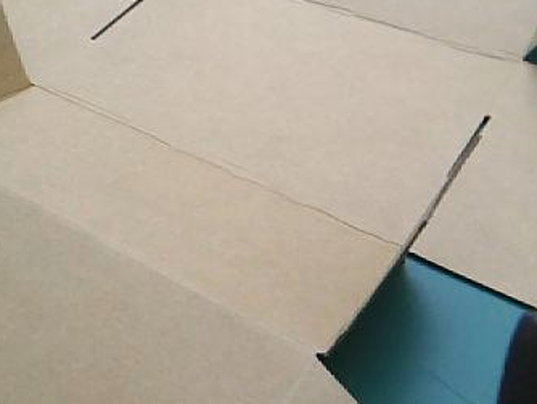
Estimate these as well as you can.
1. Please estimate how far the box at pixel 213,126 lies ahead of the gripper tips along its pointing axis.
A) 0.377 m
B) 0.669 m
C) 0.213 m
A
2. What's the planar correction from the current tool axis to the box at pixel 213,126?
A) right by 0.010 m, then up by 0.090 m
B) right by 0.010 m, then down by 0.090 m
B
